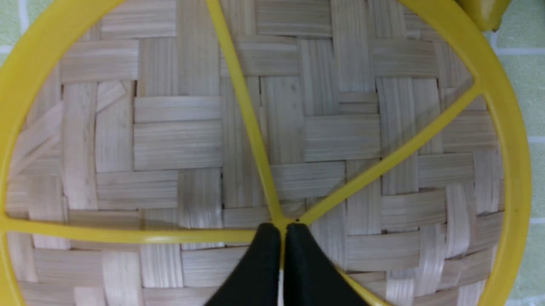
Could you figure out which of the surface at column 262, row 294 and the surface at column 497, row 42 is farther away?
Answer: surface at column 497, row 42
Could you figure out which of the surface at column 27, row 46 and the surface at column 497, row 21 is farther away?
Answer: surface at column 497, row 21
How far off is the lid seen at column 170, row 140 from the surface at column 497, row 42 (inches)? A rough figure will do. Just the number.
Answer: 5
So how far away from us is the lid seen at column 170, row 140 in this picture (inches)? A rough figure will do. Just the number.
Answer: 6
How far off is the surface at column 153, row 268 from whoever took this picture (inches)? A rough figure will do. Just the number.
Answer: 6
